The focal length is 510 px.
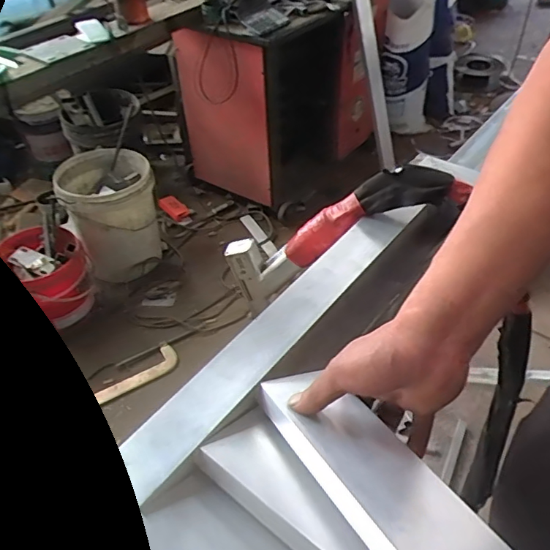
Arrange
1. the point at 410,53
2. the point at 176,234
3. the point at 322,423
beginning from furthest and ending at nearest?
the point at 410,53 > the point at 176,234 > the point at 322,423

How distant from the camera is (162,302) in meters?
1.741

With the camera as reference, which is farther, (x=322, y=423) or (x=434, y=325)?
(x=322, y=423)

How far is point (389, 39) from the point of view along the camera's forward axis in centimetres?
214.8

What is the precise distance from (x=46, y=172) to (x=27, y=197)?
0.159 metres

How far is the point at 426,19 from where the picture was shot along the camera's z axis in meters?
2.219

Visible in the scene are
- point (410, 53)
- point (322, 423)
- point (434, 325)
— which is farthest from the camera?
point (410, 53)

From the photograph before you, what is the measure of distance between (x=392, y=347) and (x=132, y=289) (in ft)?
5.040

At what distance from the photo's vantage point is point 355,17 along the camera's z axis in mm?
1949

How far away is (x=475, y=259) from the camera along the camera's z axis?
0.353m

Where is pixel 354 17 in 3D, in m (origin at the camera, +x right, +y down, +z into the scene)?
(0.304, -0.988, 1.936)

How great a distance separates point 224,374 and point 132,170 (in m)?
1.516

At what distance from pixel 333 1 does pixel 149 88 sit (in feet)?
4.105

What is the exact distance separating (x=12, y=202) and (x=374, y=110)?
1.702 metres

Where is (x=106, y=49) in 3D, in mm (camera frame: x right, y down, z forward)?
(-484, -648, 1452)

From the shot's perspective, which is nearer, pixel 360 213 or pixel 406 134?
pixel 360 213

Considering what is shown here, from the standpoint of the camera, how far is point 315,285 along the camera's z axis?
52.7 centimetres

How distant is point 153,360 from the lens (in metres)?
1.562

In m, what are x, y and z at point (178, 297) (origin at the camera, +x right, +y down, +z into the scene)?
(-0.336, 0.078, 1.763)

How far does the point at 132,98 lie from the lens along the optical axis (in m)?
2.116

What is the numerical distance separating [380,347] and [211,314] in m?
1.367

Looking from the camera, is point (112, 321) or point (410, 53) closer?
point (112, 321)

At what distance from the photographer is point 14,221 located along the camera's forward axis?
207.0 centimetres
